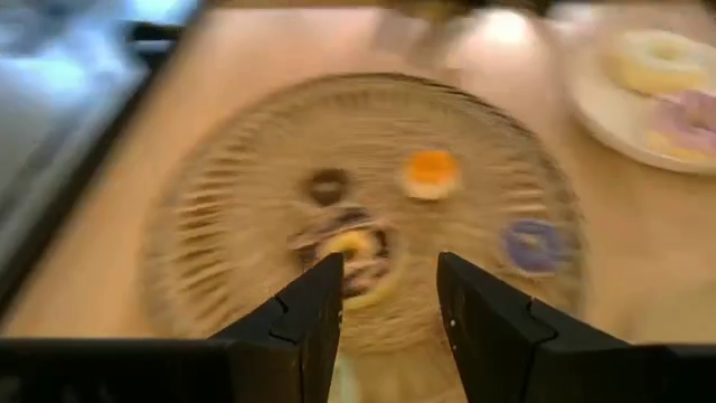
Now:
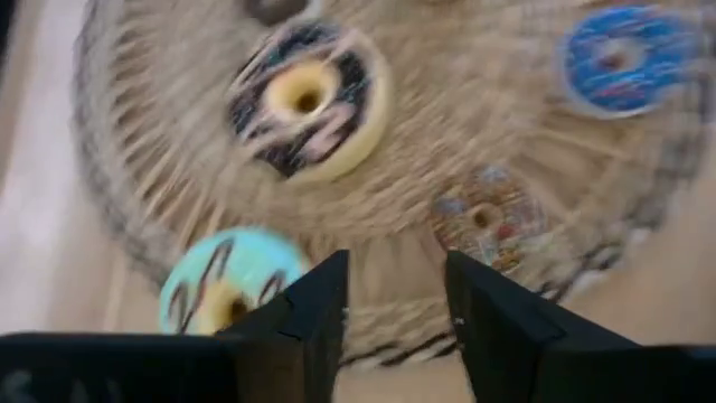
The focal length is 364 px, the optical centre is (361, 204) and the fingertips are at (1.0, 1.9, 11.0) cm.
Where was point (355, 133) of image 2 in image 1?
[383, 278]
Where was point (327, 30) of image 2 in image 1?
[368, 214]
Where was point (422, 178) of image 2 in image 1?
[423, 310]
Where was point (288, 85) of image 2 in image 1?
[338, 244]
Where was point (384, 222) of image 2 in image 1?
[397, 340]
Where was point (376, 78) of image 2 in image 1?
[399, 245]
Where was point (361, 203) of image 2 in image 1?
[382, 326]
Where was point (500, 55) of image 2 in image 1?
[464, 237]
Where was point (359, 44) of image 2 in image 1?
[388, 224]
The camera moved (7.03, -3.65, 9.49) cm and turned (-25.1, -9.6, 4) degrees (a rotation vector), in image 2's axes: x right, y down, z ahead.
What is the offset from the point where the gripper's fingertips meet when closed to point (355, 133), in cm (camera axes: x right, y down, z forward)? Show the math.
In image 1: (383, 278)
Lens distortion: small
Corrected for the turn = (383, 278) rotated by (25.1, 9.6, -4) degrees = (446, 111)
Shift in x = 446 − 355 = 91 px
Pixels from centre = 446 − 361 = 85 px
Depth = (focal length × move right − pixels from centre × move ahead) ÷ shift = (364 × 7.03 − 85 × 9.49) ÷ 91 = (2558.92 − 806.65) ÷ 91 = 1752.27 ÷ 91 = 19.3 cm
Right of the camera = (x − centre x) × depth ÷ focal length = (355 − 361) × 19.3 ÷ 364 = -0.3 cm
Down from the camera = (y − centre y) × depth ÷ focal length = (133 − 204) × 19.3 ÷ 364 = -3.8 cm
Offset = (right, down, depth) − fingertips = (-0.3, -3.8, 19.3) − (1.0, 1.9, 11.0) = (-1.3, -5.7, 8.3) cm
Would the fingertips close on that exact spot? no
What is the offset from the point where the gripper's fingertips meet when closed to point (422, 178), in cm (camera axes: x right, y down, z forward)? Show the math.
In image 1: (423, 310)
Lens distortion: small
Corrected for the turn = (423, 310) rotated by (25.1, 9.6, -4) degrees = (488, 141)
Shift in x = 488 − 422 = 66 px
Pixels from centre = 488 − 361 = 127 px
Depth = (focal length × move right − pixels from centre × move ahead) ÷ shift = (364 × 7.03 − 127 × 9.49) ÷ 66 = (2558.92 − 1205.23) ÷ 66 = 1353.69 ÷ 66 = 20.5 cm
Right of the camera = (x − centre x) × depth ÷ focal length = (422 − 361) × 20.5 ÷ 364 = 3.4 cm
Down from the camera = (y − centre y) × depth ÷ focal length = (178 − 204) × 20.5 ÷ 364 = -1.5 cm
Offset = (right, down, depth) − fingertips = (3.4, -1.5, 20.5) − (1.0, 1.9, 11.0) = (2.4, -3.4, 9.5) cm
Would the fingertips close on that exact spot? no
